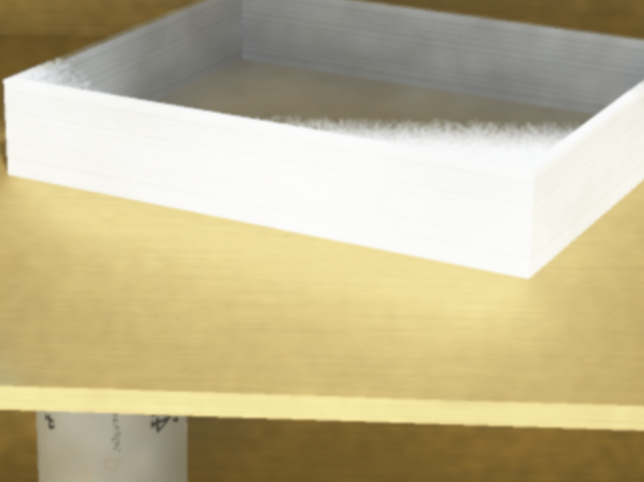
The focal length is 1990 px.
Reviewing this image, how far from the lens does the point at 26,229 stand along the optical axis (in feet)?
1.874

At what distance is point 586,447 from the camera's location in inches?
32.39

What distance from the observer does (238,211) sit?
579 millimetres

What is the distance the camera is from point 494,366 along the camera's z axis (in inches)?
19.19

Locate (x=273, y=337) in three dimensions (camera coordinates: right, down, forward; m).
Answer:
(-0.012, 0.024, 0.502)

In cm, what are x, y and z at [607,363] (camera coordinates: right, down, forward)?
(7.0, 3.0, 49.0)

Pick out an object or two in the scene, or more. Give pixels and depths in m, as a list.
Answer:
- tray (370, 95): 0.687 m

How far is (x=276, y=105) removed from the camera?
67.5 cm

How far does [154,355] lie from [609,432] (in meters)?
0.369

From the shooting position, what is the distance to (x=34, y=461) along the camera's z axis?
837mm

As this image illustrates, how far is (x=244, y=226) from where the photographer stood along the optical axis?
1.888 ft

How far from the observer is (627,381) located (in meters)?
0.481
